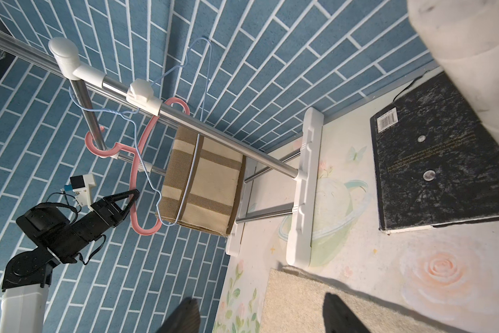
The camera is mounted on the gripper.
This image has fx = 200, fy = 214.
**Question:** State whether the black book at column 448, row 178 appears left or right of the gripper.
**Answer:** right

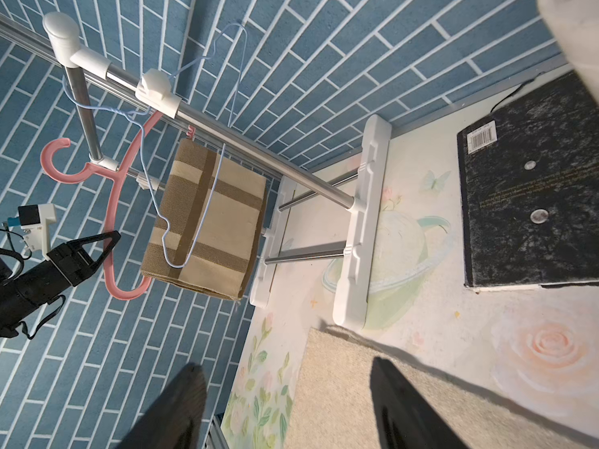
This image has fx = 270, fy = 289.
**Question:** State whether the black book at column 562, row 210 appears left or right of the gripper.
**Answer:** right

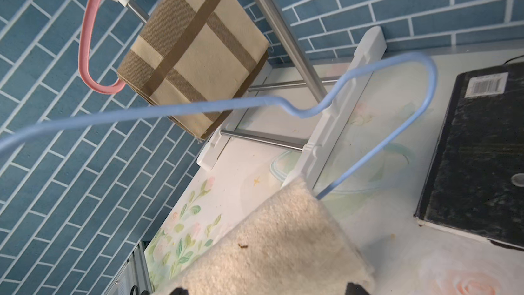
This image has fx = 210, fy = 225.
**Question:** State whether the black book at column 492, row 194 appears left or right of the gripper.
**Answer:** right

